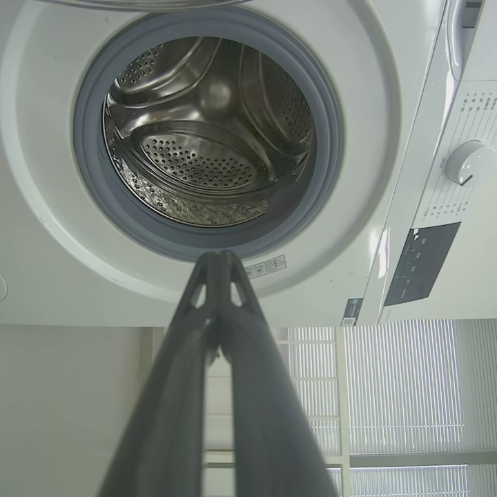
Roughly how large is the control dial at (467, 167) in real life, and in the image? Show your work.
Actual size ≈ 5.7 cm
Edges: (458, 184), (482, 142)
Size in the image = √((482 − 458)² + (184 − 142)²) = 48 px
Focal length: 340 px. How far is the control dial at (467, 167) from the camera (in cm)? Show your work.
Distance = focal length × actual size ÷ size in the image = 340 × 5.7 ÷ 48 = 40.4 cm
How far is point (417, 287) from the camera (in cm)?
55.3
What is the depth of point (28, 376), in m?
0.828
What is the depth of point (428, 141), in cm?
41.3
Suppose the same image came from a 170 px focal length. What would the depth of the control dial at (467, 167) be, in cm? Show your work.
Distance = focal length × actual size ÷ size in the image = 170 × 5.7 ÷ 48 = 20.2 cm
